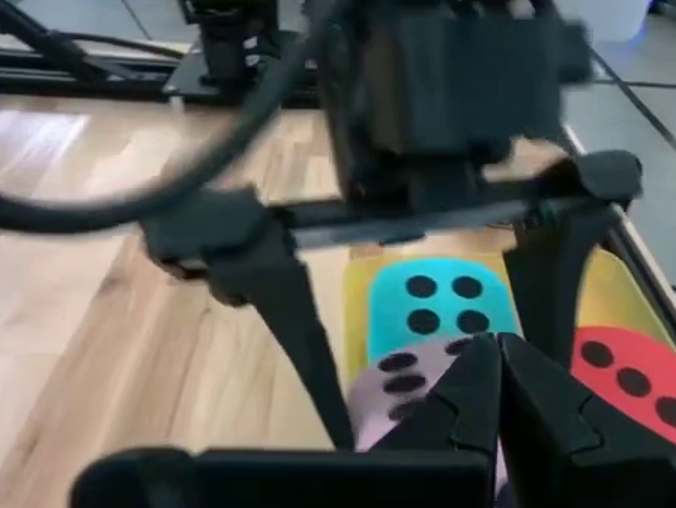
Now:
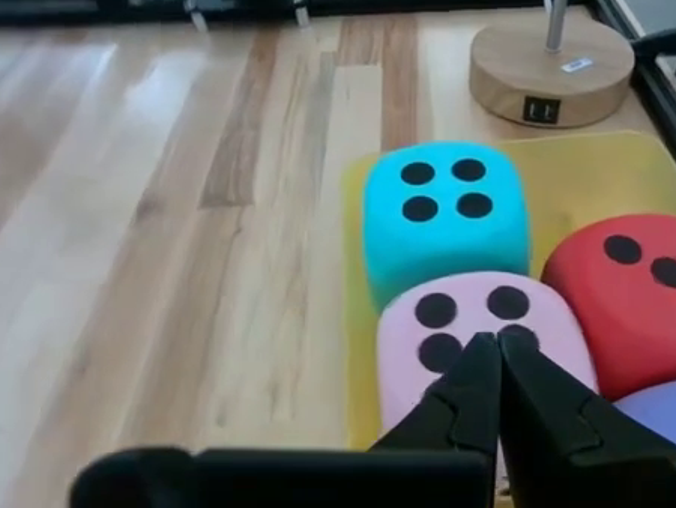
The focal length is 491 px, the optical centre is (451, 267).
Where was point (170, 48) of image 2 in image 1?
[144, 125]
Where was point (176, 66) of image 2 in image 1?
[149, 143]
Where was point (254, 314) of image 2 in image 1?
[221, 393]
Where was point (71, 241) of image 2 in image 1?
[27, 311]
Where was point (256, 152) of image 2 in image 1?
hidden
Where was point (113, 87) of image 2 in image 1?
[83, 158]
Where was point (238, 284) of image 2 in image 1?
[205, 362]
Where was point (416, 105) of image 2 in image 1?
hidden
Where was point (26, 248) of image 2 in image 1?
out of view
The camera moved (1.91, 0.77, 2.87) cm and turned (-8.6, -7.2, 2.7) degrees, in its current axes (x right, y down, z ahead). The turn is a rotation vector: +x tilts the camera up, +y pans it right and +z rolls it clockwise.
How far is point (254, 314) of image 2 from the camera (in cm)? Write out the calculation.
In image 1: (221, 393)
Lens distortion: small
Corrected for the turn = (221, 393) rotated by (8.6, 7.2, -2.7) degrees = (301, 321)
Parallax in x = 301 − 254 = 47 px
Pixels from centre = 301 − 451 = -150 px
Depth = (focal length × move right − pixels from centre × move ahead) ÷ parallax = (491 × 1.91 − (-150) × 2.87) ÷ 47 = (937.81 − (-430.5)) ÷ 47 = 1368.31 ÷ 47 = 29.1 cm
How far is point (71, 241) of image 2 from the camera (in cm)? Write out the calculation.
In image 1: (27, 311)
Lens distortion: small
Corrected for the turn = (27, 311) rotated by (8.6, 7.2, -2.7) degrees = (127, 253)
Parallax in x = 127 − 71 = 56 px
Pixels from centre = 127 − 451 = -324 px
Depth = (focal length × move right − pixels from centre × move ahead) ÷ parallax = (491 × 1.91 − (-324) × 2.87) ÷ 56 = (937.81 − (-929.88)) ÷ 56 = 1867.69 ÷ 56 = 33.4 cm
